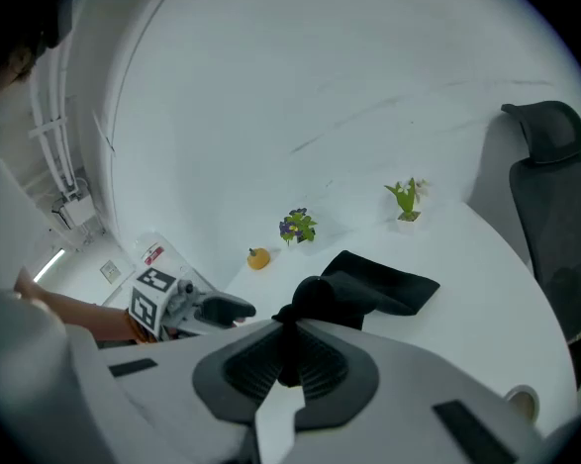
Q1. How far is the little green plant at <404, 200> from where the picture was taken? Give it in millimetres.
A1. 301

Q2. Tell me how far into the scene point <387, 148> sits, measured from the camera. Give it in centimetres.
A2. 32.5

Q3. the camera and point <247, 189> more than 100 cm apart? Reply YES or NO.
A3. NO

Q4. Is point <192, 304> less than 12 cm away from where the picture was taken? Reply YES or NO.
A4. NO

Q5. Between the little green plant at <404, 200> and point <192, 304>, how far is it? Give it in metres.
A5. 0.486

